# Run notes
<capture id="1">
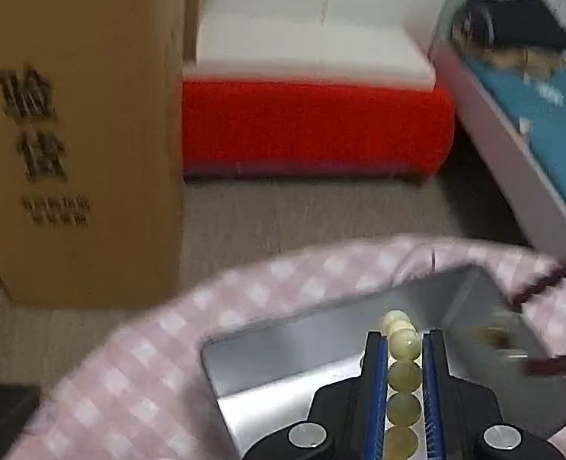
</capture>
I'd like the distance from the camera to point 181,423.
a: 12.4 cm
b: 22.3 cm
b
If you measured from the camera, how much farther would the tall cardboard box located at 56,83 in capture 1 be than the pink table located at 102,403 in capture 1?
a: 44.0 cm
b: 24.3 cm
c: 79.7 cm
a
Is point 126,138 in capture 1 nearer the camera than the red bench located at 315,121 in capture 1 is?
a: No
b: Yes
b
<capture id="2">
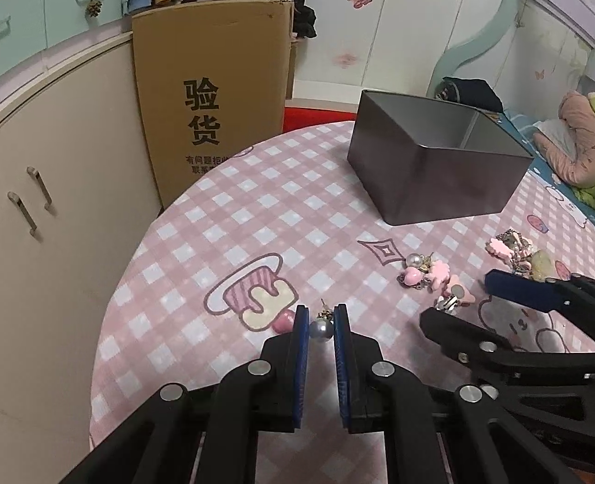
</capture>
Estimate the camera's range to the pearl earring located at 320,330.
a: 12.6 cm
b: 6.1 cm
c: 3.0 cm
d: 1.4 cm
a
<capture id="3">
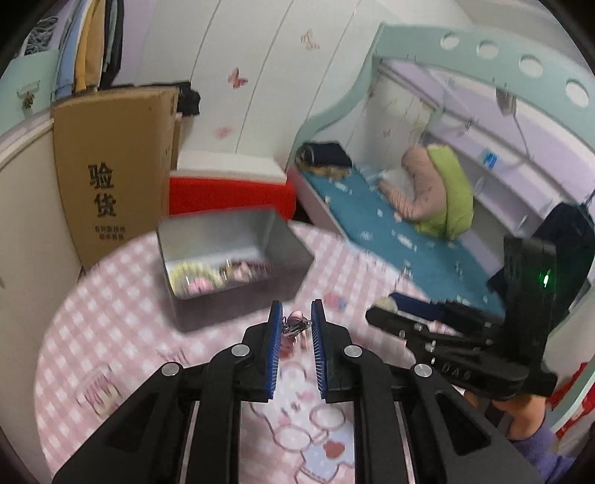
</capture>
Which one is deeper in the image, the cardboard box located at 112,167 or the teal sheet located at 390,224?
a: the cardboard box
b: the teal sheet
b
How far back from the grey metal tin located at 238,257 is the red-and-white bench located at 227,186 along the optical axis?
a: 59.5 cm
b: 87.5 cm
b
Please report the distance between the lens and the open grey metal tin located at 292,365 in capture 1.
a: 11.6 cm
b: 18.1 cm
b
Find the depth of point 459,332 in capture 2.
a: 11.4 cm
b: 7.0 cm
a
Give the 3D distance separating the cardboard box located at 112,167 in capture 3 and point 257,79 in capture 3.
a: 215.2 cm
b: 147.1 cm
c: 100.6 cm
c
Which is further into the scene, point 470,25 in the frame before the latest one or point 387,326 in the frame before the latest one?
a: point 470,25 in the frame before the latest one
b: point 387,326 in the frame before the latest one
a
